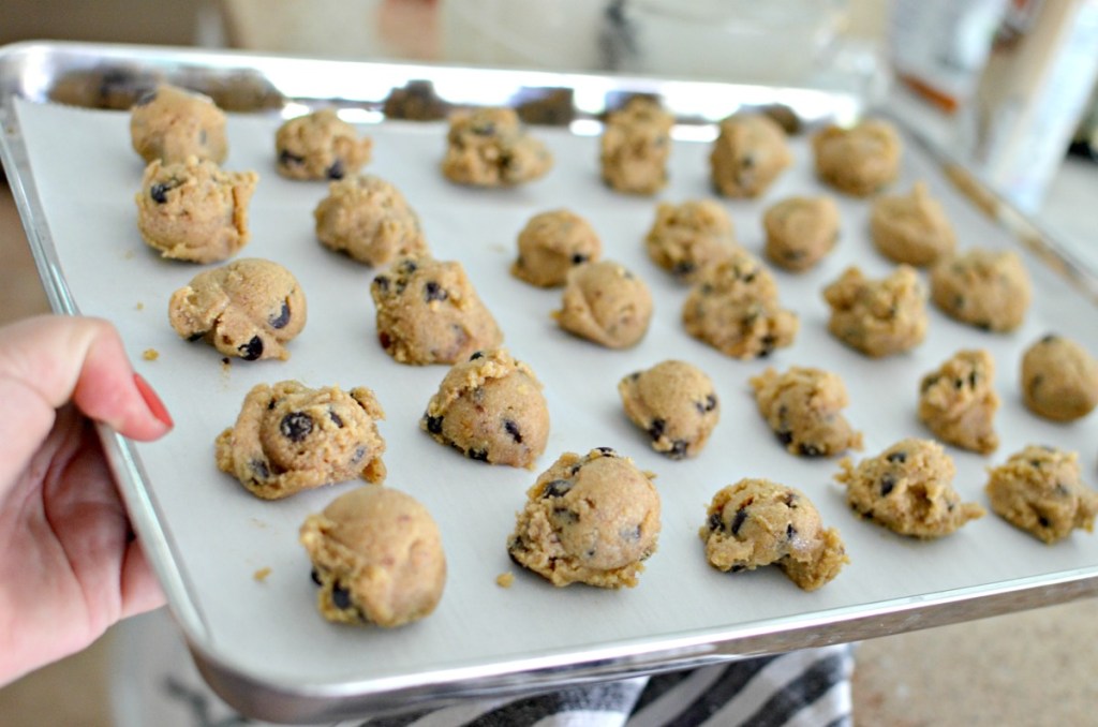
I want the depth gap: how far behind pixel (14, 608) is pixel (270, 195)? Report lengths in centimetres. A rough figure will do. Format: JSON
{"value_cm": 11}
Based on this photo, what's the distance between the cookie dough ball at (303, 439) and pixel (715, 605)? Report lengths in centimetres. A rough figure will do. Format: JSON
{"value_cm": 12}
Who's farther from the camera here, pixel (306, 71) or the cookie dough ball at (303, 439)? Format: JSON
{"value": "pixel (306, 71)"}
